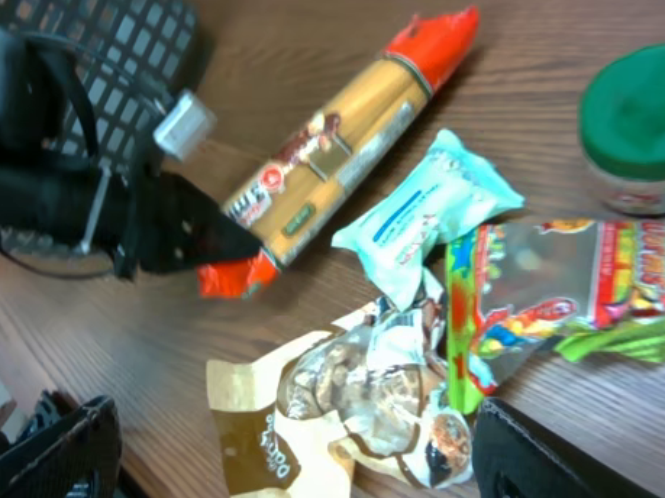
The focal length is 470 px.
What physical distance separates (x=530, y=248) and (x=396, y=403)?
0.129m

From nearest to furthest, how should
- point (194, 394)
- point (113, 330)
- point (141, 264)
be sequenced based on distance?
1. point (141, 264)
2. point (194, 394)
3. point (113, 330)

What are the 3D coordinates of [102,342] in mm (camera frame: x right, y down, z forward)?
(-284, 115, 557)

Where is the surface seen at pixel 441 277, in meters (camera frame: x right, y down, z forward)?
(0.078, 0.020, 0.349)

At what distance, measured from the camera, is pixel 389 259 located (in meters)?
0.340

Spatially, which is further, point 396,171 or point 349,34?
point 349,34

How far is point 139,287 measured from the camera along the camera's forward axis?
54.6 cm

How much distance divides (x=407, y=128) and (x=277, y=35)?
228mm

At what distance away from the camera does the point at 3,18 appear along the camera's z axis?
0.401 m

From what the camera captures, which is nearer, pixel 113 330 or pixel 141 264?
pixel 141 264

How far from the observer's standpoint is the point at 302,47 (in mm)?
511

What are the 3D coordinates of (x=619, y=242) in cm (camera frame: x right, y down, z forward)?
(16.0, -0.4, 27.5)

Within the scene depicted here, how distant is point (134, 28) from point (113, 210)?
28.8 cm

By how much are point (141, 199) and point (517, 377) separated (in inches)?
10.74

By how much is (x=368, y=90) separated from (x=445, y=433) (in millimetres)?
245

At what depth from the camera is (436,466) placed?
279 millimetres

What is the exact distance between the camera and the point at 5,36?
9.79 inches

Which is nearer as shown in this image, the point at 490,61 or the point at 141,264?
the point at 141,264

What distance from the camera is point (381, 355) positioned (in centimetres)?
32.6

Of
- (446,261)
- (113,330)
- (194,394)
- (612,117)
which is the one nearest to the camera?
(612,117)

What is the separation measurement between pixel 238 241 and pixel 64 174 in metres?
0.125

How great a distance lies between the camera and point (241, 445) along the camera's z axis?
357 mm

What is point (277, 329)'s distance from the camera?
0.427 metres
